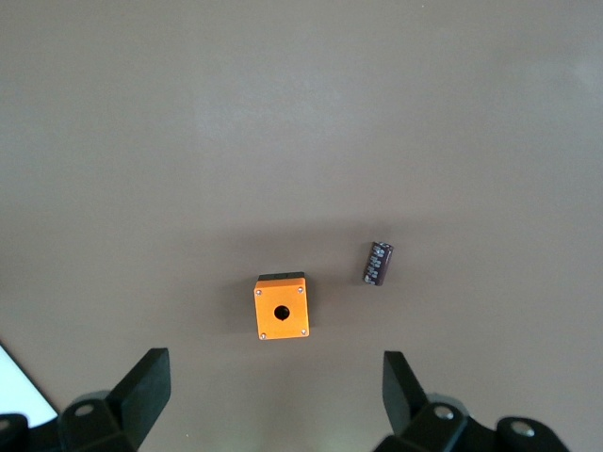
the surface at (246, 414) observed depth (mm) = 614
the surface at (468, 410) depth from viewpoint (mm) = 619
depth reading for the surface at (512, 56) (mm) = 516
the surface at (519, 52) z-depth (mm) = 515
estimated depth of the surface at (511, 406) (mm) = 619
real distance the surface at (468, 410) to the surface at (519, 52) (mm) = 573
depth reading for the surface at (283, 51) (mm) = 509
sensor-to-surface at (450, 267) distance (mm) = 572
